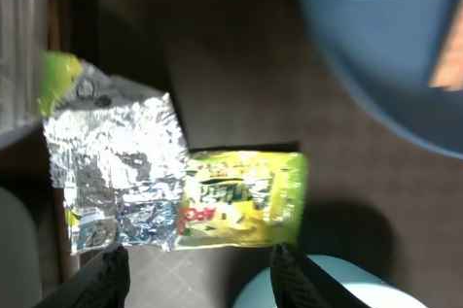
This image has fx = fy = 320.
Seen from the wrist camera, the brown serving tray at (258, 98) is offset from the fingertips by 3.3 cm right.
According to the wrist camera, the brown serving tray at (258, 98) sits relative to the claw's center line at 2.1 cm up.
For the fingers to line up with the yellow-green label at (243, 197), the hand should shift 2.6 cm right.
The brown serving tray at (258, 98) lies at roughly 17.0 cm from the camera.
Along the gripper's pointing direction, the yellow-green label at (243, 197) lies ahead of the fingertips by 7.3 cm.
